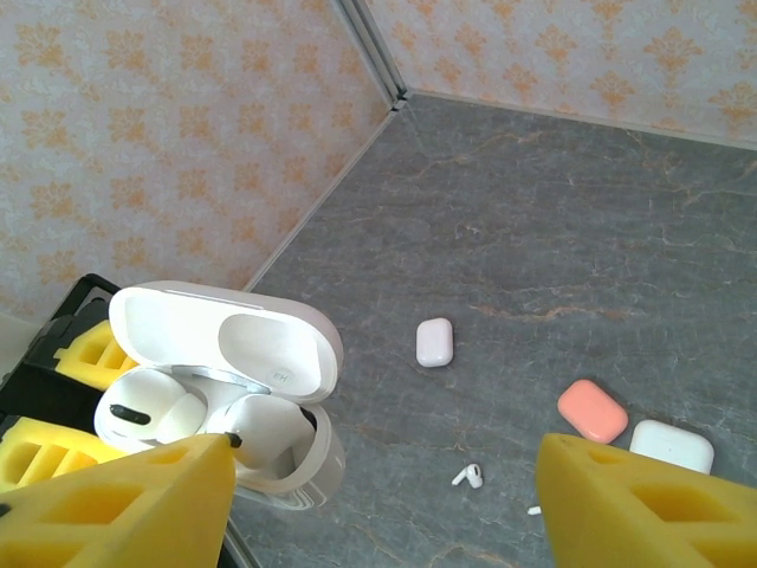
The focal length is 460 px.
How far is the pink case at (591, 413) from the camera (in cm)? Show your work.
Actual size ≈ 4.6 cm
Endpoints: (576, 429), (610, 395)
Apparent size = √((610 - 576)² + (429 - 395)²) = 48 px
Distance = focal length × actual size / apparent size = 460 × 4.6 / 48 = 44.1 cm
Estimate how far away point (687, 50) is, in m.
0.50
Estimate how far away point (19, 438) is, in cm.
13.0
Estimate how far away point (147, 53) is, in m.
0.62
